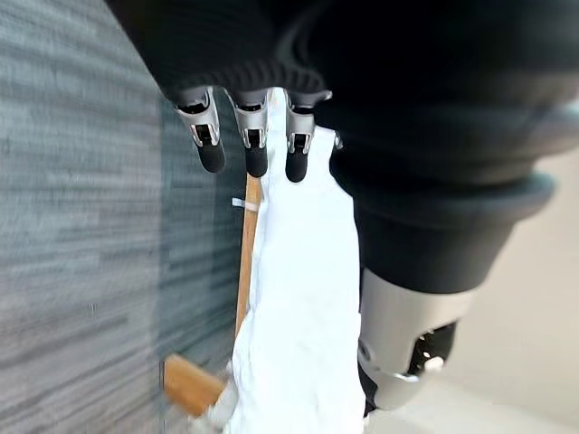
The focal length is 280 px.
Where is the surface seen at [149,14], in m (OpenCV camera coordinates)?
(-0.032, -0.049, 0.063)

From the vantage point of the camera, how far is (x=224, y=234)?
937 millimetres

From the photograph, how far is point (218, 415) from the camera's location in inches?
27.88

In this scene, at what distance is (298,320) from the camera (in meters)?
0.576

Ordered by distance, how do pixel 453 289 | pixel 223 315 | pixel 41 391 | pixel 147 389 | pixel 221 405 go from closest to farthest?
pixel 453 289 → pixel 41 391 → pixel 221 405 → pixel 147 389 → pixel 223 315

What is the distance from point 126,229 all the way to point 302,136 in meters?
0.641

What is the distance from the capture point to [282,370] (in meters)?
0.605

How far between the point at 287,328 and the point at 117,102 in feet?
1.926

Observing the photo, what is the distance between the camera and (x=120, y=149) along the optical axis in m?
0.612

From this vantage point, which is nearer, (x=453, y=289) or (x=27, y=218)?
(x=453, y=289)

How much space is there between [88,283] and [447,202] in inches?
29.13

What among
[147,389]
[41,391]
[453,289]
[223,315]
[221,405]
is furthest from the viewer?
[223,315]

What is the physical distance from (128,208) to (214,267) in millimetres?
345

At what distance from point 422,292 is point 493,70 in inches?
2.16

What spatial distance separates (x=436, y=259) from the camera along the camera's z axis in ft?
0.237

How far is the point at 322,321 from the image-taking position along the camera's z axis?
0.556 metres

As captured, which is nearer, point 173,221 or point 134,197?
point 134,197

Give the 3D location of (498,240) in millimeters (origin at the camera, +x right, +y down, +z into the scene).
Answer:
(49, 2, 69)

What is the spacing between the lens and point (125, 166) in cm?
62.9

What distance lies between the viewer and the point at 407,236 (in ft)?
0.237

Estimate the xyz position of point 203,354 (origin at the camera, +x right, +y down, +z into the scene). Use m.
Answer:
(-0.317, 0.416, 0.971)

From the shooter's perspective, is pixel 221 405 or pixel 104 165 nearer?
pixel 104 165

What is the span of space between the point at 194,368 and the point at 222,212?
46.7 centimetres
